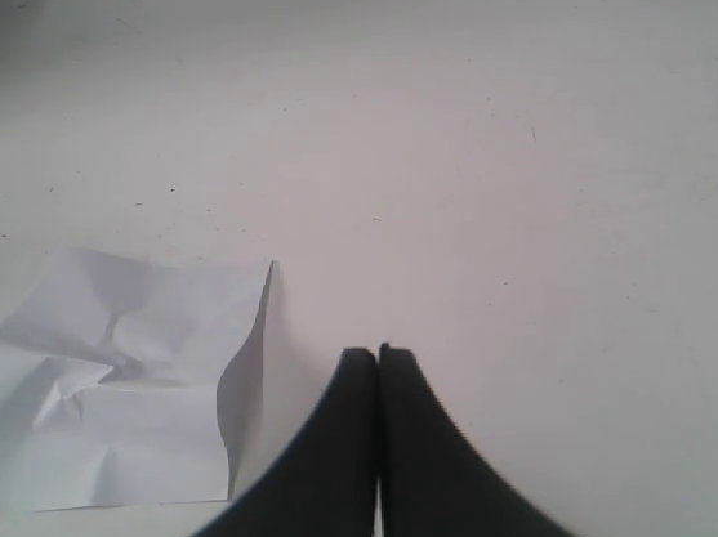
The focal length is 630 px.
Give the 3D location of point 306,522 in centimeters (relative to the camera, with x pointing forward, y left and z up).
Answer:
(6.7, 0.5, -2.6)

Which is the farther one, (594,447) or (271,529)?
(594,447)

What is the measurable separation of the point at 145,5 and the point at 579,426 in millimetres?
492

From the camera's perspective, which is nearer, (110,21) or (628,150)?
(628,150)

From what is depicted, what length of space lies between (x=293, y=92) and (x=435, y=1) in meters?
0.176

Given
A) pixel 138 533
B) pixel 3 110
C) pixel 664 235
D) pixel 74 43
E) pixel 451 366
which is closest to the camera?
pixel 138 533

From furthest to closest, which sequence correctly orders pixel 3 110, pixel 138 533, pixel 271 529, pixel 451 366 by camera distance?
pixel 3 110, pixel 451 366, pixel 138 533, pixel 271 529

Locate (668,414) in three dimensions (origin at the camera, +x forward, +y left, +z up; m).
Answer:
(0.254, -0.121, -0.057)

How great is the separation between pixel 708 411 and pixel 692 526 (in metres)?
0.048

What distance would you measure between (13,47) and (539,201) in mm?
426

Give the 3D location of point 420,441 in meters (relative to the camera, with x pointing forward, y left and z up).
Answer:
(0.085, -0.008, -0.023)

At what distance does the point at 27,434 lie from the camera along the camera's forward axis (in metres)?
0.254

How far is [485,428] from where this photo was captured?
0.831 ft

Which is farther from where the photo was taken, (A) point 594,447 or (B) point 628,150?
(B) point 628,150

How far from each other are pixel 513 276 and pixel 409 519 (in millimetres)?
248

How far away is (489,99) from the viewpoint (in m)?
0.415

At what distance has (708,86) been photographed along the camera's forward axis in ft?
1.349

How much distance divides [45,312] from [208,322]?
7.4cm

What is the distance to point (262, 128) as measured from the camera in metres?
0.405

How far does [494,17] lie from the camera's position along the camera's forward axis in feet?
1.636

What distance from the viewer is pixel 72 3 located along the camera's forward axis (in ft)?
1.819

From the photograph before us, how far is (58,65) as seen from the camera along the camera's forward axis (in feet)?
1.559

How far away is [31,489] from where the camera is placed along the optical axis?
24.6 cm
